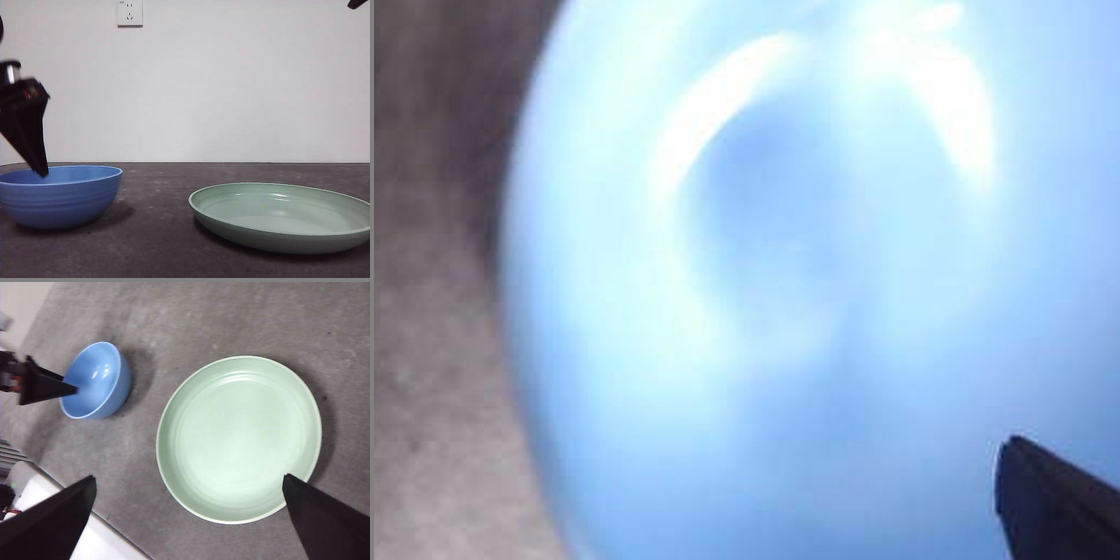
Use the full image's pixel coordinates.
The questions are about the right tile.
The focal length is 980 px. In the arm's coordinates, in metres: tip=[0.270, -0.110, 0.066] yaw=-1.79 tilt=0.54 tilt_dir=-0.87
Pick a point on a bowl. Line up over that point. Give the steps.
Bowl: at (906, 256)
Going straight down, the gripper lands at: (605, 450)
Error right in the image ≈ 0.066 m
Error up in the image ≈ 0.029 m
Image right, in the arm's axes = (cos(yaw), sin(yaw)) = (cos(-1.79), sin(-1.79)) = (-0.217, -0.976)
Image up, in the arm's axes = (-sin(yaw), cos(yaw)) = (0.976, -0.217)
Move = error right · image right + error up · image up = 0.066 · (-0.217, -0.976) + 0.029 · (0.976, -0.217) = (0.014, -0.071) m
New position = tip + move = (0.270, -0.110) + (0.014, -0.071) = (0.284, -0.181) m
Length of the move = √(0.014² + (-0.071)²) = 0.072 m
Lined up before moving (within 0.02 m)? 0.072 ≥ 0.02, so no
